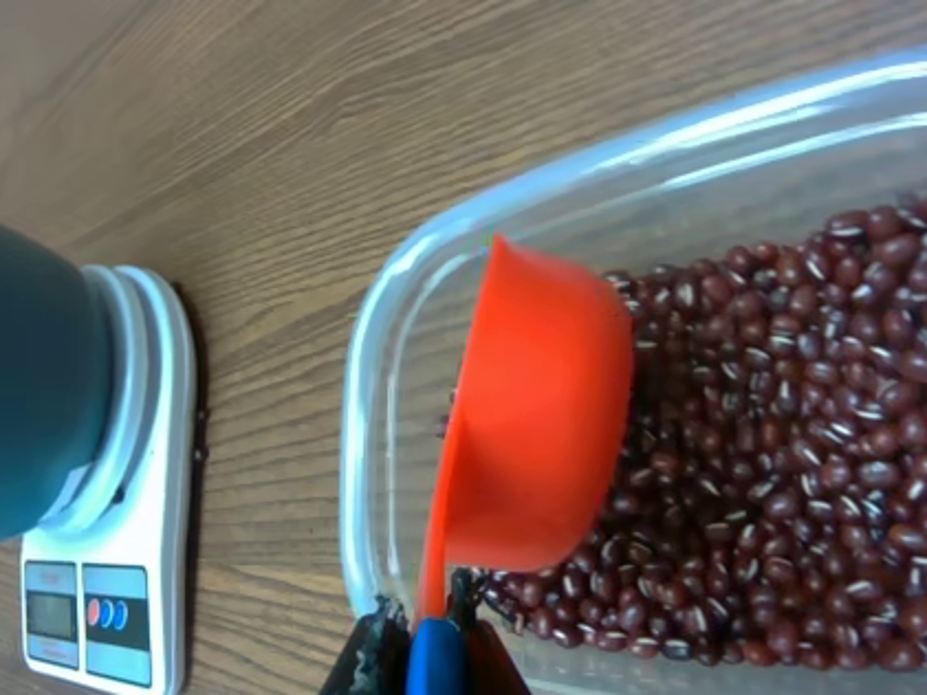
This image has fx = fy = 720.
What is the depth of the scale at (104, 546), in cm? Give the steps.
Real size ≈ 21.1 cm
Edge pixels: (99, 689), (117, 267)
Size in pixels = sqrt((117 - 99)^2 + (689 - 267)^2) = 422 px
Depth = focal length * real size / size in pixels = 720 * 21.1 / 422 = 36.0 cm
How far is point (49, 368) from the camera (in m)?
0.30
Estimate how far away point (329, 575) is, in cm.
28.2
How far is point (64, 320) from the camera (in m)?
0.31
